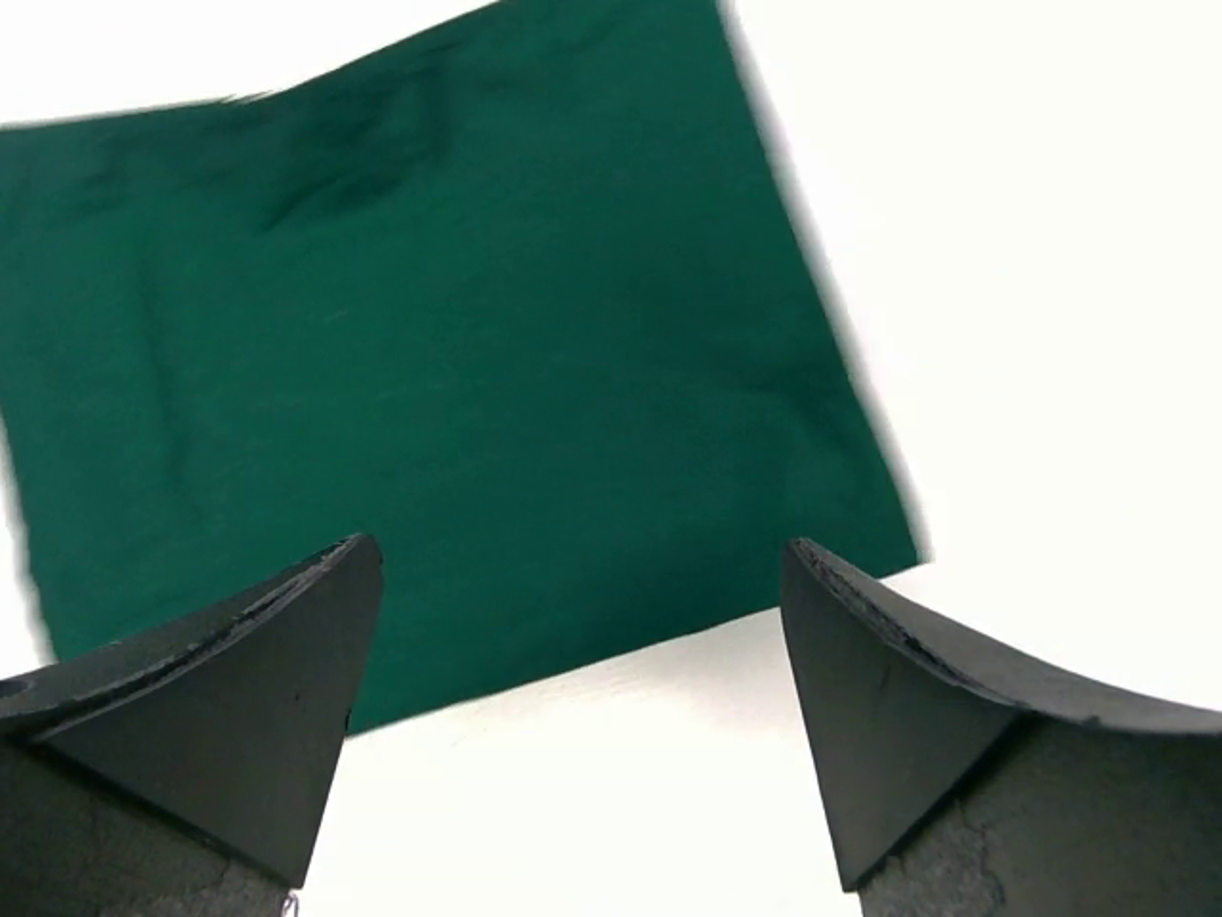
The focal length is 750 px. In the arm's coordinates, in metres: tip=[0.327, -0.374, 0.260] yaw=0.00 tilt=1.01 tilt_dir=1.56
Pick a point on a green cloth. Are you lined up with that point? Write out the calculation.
Green cloth: at (464, 297)
Where the gripper would land if lowered straight down: (590, 557)
Error right in the picture: about -0.062 m
Error up in the picture: about 0.122 m
Picture right, in the arm's axes = (cos(yaw), sin(yaw)) = (cos(0.00), sin(0.00)) = (1.000, 0.000)
Picture up, in the arm's axes = (-sin(yaw), cos(yaw)) = (0.000, 1.000)
Move = error right * picture right + error up * picture up = -0.062 * (1.000, 0.000) + 0.122 * (0.000, 1.000) = (-0.062, 0.122) m
New position = tip + move = (0.327, -0.374) + (-0.062, 0.122) = (0.265, -0.252) m
Length of the move = sqrt((-0.062)^2 + 0.122^2) = 0.137 m
Lined up (within 0.02 m)? 0.137 >= 0.02, so no
